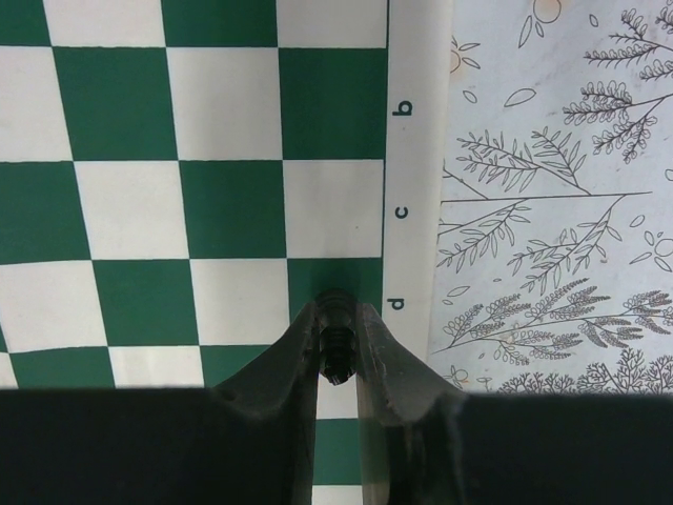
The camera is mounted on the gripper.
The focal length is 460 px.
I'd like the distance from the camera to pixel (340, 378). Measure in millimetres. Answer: Approximately 139 millimetres
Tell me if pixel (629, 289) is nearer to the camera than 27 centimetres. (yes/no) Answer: Yes
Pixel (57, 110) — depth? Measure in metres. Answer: Approximately 0.155 metres
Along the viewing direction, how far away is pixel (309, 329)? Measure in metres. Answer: Approximately 0.114 metres
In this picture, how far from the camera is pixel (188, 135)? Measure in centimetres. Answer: Approximately 16.0 centimetres
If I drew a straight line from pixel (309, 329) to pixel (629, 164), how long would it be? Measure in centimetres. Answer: Approximately 14.0 centimetres
